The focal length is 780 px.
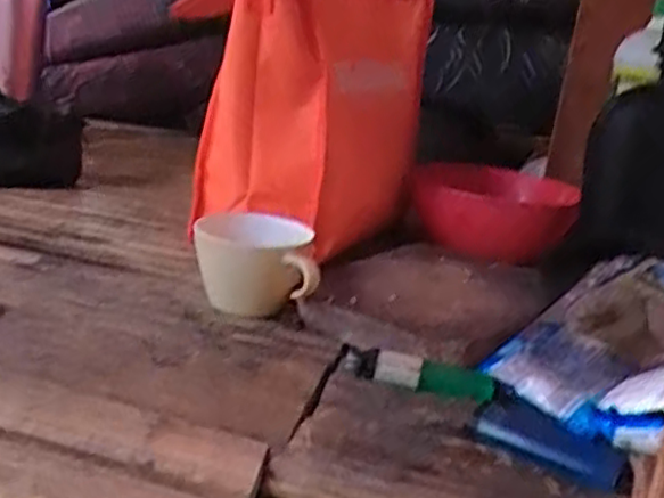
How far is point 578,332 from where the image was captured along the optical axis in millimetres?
448

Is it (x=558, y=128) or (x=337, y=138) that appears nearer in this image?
(x=337, y=138)

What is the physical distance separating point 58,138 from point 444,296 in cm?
42.7

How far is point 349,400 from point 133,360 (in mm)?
117

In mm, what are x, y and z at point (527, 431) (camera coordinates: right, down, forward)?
(93, 87, 380)

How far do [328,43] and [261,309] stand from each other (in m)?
0.212

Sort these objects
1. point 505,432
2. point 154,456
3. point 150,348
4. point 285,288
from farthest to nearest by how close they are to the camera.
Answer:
point 285,288
point 150,348
point 505,432
point 154,456

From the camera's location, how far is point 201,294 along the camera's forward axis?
1.744ft

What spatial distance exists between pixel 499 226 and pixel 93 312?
352 mm

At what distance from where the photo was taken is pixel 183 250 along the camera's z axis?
0.598 meters

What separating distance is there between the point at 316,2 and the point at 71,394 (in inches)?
13.44

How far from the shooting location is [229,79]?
582mm

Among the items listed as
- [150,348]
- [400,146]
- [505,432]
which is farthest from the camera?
[400,146]

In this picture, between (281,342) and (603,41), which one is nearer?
(281,342)

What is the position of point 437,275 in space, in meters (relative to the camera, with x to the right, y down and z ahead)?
(0.072, 0.018, 0.538)

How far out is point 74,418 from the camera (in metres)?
0.341

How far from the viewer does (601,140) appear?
0.628m

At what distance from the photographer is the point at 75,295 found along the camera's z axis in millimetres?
484

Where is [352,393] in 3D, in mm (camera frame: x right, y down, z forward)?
(11, 75, 410)

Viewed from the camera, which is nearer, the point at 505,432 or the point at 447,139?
the point at 505,432

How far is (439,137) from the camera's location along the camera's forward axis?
99.7 centimetres

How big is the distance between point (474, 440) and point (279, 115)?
287mm

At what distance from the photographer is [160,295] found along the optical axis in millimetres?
517
